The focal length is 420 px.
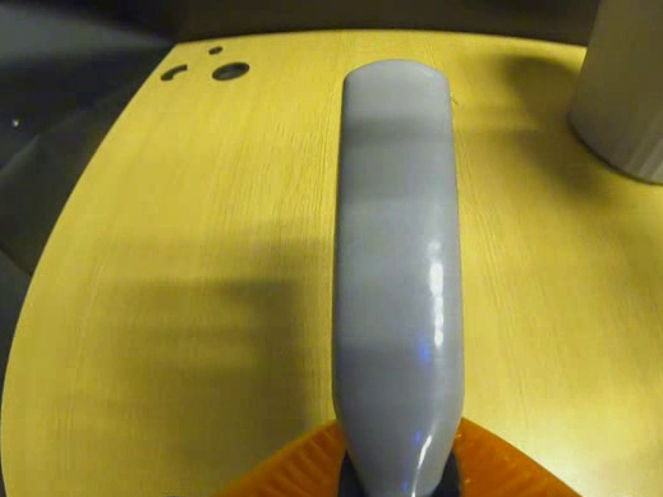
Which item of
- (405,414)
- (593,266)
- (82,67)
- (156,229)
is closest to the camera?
(405,414)

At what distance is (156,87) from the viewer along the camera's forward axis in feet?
1.616

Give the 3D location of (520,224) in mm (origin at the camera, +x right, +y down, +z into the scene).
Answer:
(152, -22, 304)

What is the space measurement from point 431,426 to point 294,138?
0.348m

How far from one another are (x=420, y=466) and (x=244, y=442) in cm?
16.8

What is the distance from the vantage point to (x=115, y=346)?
10.69 inches

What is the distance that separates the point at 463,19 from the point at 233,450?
0.634 metres

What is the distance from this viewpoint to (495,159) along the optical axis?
35.3 centimetres

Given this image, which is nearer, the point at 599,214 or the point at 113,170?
the point at 599,214

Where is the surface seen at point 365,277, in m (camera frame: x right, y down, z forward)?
(0.010, 0.009, 0.114)

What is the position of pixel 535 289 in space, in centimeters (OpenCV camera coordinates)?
(14.6, 3.5, 26.7)

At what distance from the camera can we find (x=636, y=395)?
0.207m

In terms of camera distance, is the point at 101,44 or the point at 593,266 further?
the point at 101,44

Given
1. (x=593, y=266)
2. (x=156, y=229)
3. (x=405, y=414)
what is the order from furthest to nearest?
1. (x=156, y=229)
2. (x=593, y=266)
3. (x=405, y=414)

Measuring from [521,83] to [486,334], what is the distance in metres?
0.373

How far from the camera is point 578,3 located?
40.3 cm

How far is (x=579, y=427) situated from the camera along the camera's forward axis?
0.203m

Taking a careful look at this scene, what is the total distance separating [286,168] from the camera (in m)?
0.367

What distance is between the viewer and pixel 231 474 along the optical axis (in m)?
0.213

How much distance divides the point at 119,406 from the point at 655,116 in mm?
524

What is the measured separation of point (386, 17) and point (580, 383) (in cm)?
56.8

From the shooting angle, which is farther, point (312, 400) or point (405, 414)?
point (312, 400)

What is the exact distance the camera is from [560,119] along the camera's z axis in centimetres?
38.6
